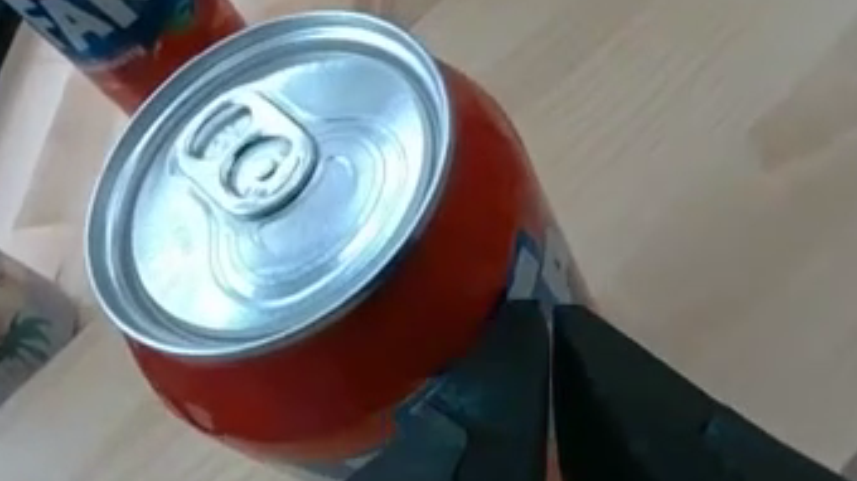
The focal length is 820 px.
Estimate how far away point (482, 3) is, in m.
0.290
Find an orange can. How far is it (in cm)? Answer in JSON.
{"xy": [323, 225], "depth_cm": 11.1}
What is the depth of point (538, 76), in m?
0.264
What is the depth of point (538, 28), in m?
0.276
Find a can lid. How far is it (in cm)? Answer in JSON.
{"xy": [278, 162], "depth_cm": 11.5}
